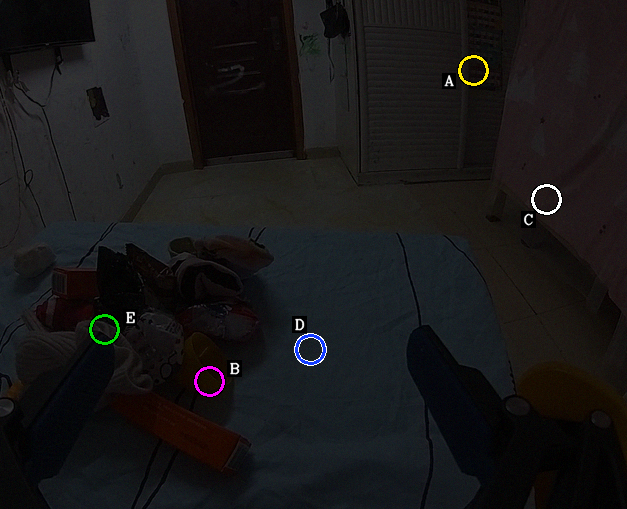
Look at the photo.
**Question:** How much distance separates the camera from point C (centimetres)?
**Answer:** 135.5

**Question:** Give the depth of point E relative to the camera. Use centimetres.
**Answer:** 19.4

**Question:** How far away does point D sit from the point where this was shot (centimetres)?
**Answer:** 26.2

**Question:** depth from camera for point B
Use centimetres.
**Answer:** 21.5

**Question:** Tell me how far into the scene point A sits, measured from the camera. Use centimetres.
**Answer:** 193.8

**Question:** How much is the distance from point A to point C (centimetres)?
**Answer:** 111.1

